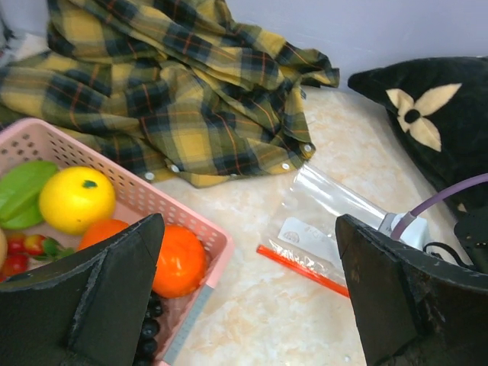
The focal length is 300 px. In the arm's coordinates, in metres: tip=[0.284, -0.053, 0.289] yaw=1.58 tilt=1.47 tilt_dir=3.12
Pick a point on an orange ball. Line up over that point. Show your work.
Orange ball: pixel (181, 259)
Where the gripper would land: (200, 304)
Error right in the image ≈ -0.025 m
Error up in the image ≈ 0.047 m
Image right, in the arm's axes = (cos(yaw), sin(yaw)) = (cos(1.58), sin(1.58)) = (-0.009, 1.000)
Image up, in the arm's axes = (-sin(yaw), cos(yaw)) = (-1.000, -0.009)
Move = error right × image right + error up × image up = -0.025 × (-0.009, 1.000) + 0.047 × (-1.000, -0.009) = (-0.047, -0.025) m
New position = tip + move = (0.284, -0.053) + (-0.047, -0.025) = (0.237, -0.078) m
Distance to move = √((-0.047)² + (-0.025)²) = 0.053 m
Lined up before moving (within 0.02 m)? 0.053 ≥ 0.02, so no
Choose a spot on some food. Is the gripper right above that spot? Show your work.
Food: pixel (77, 198)
Where the gripper would land: (200, 304)
Error right in the image ≈ -0.147 m
Error up in the image ≈ 0.100 m
Image right, in the arm's axes = (cos(yaw), sin(yaw)) = (cos(1.58), sin(1.58)) = (-0.009, 1.000)
Image up, in the arm's axes = (-sin(yaw), cos(yaw)) = (-1.000, -0.009)
Move = error right × image right + error up × image up = -0.147 × (-0.009, 1.000) + 0.100 × (-1.000, -0.009) = (-0.099, -0.148) m
New position = tip + move = (0.284, -0.053) + (-0.099, -0.148) = (0.185, -0.201) m
Distance to move = √((-0.099)² + (-0.148)²) = 0.178 m
Lined up (within 0.02 m)? 0.178 ≥ 0.02, so no
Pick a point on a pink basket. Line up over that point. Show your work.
Pink basket: pixel (31, 139)
Where the gripper would land: (200, 304)
Error right in the image ≈ -0.221 m
Error up in the image ≈ 0.175 m
Image right, in the arm's axes = (cos(yaw), sin(yaw)) = (cos(1.58), sin(1.58)) = (-0.009, 1.000)
Image up, in the arm's axes = (-sin(yaw), cos(yaw)) = (-1.000, -0.009)
Move = error right × image right + error up × image up = -0.221 × (-0.009, 1.000) + 0.175 × (-1.000, -0.009) = (-0.173, -0.223) m
New position = tip + move = (0.284, -0.053) + (-0.173, -0.223) = (0.111, -0.276) m
Distance to move = √((-0.173)² + (-0.223)²) = 0.282 m
Lined up before moving (within 0.02 m)? 0.282 ≥ 0.02, so no
